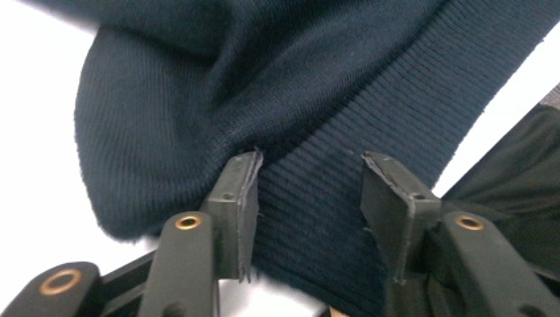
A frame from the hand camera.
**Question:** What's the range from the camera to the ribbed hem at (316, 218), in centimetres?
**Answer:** The ribbed hem at (316, 218) sits 10.0 cm from the camera.

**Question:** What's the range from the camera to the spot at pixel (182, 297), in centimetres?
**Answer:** The spot at pixel (182, 297) sits 5.0 cm from the camera.

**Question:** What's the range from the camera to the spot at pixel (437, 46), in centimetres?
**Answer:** The spot at pixel (437, 46) sits 12.9 cm from the camera.

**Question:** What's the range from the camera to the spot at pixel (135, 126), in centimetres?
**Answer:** The spot at pixel (135, 126) sits 10.2 cm from the camera.

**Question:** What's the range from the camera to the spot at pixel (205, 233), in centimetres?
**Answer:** The spot at pixel (205, 233) sits 6.4 cm from the camera.

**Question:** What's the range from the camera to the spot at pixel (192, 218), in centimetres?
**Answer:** The spot at pixel (192, 218) sits 6.9 cm from the camera.

